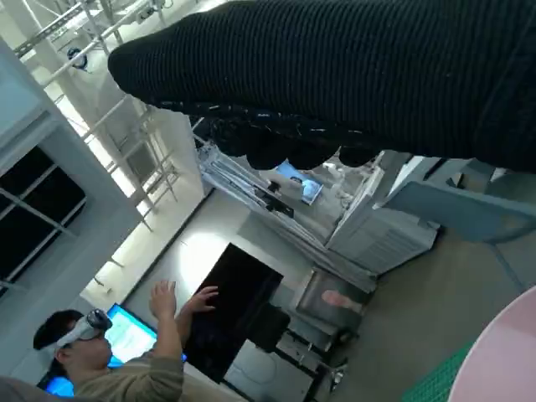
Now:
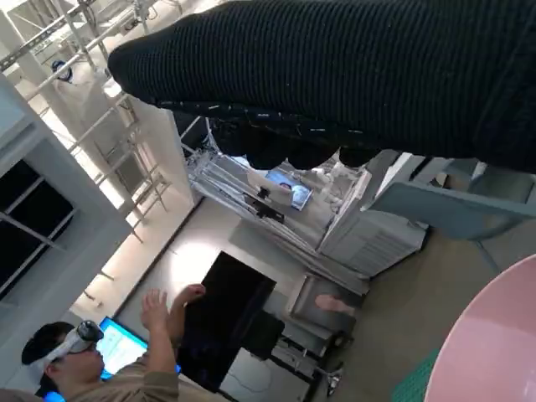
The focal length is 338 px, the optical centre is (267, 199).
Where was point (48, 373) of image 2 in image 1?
[59, 358]
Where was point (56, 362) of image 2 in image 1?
[66, 348]
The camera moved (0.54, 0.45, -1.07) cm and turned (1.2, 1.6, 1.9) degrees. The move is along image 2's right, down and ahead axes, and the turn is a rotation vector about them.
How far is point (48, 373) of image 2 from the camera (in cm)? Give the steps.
Match in image 1: (59, 358)
Lens distortion: small
Corrected for the turn = (59, 358) rotated by (-1.2, -1.6, -1.9) degrees = (49, 377)
Parallax in y = 377 - 373 = 4 px, too small to triangulate
Depth by eye ≈ 94.3 cm
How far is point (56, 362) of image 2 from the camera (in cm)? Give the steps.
Match in image 1: (66, 348)
Lens distortion: small
Corrected for the turn = (66, 348) rotated by (-1.2, -1.6, -1.9) degrees = (56, 366)
Parallax in y = 366 - 362 = 4 px, too small to triangulate
Depth by eye ≈ 95.0 cm
